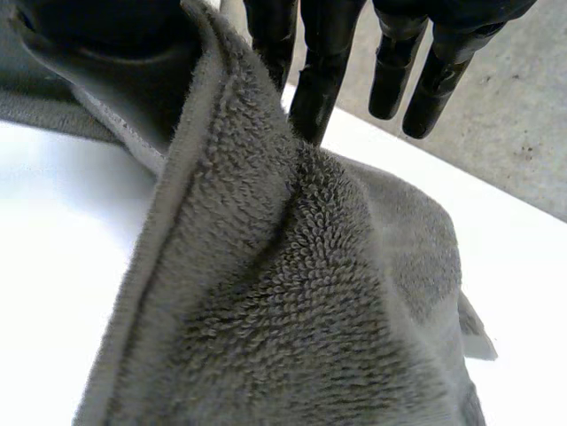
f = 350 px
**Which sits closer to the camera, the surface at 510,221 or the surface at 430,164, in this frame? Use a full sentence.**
Between the surface at 510,221 and the surface at 430,164, the one that comes first in depth is the surface at 510,221.

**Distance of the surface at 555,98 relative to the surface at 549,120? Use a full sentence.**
Measured in 3D, the distance from the surface at 549,120 to the surface at 555,98 is 3.3 cm.

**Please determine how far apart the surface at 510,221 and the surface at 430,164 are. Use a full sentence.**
The vector from the surface at 510,221 to the surface at 430,164 has a length of 16.4 cm.

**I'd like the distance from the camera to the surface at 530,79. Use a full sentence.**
The image puts the surface at 530,79 at a depth of 54.2 cm.

